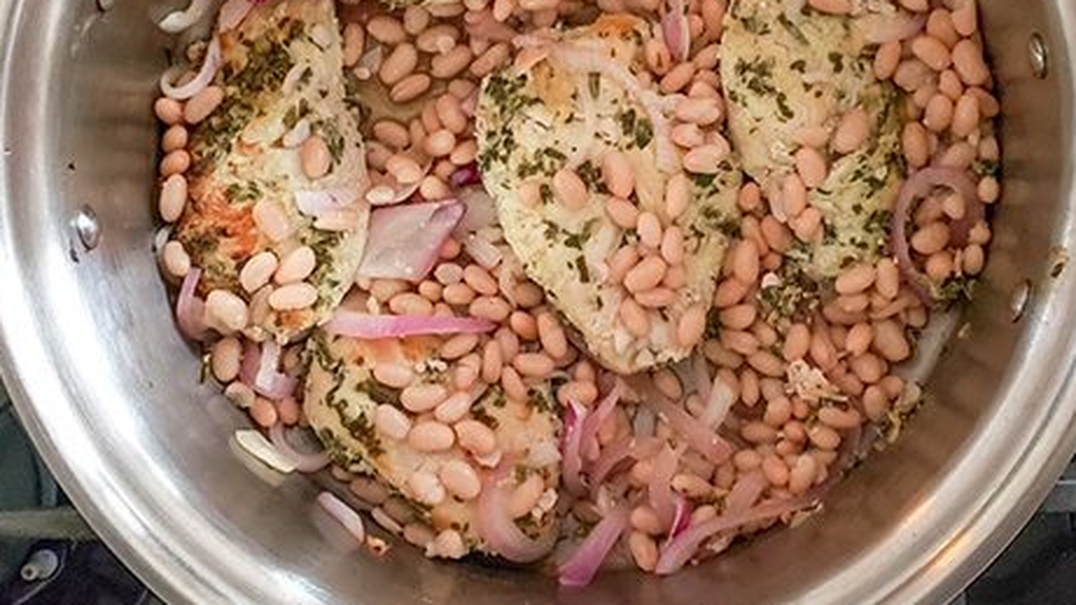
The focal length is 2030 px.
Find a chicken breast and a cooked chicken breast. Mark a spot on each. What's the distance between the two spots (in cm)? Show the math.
Chicken breast: at (580, 213), depth ≈ 64.3 cm
Cooked chicken breast: at (813, 94), depth ≈ 63.6 cm
Gap in the image plane ≈ 8.2 cm
Depth gap = 64.3 − 63.6 = 0.7 cm
Straight-line distance = √(gap in the image plane² + depth gap²) = √(8.2² + 0.7²) = 8.2 cm
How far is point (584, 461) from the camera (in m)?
0.654
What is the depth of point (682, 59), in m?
0.651
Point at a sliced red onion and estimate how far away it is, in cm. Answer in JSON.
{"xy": [720, 526], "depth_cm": 63.4}
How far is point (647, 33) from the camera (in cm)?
65.1
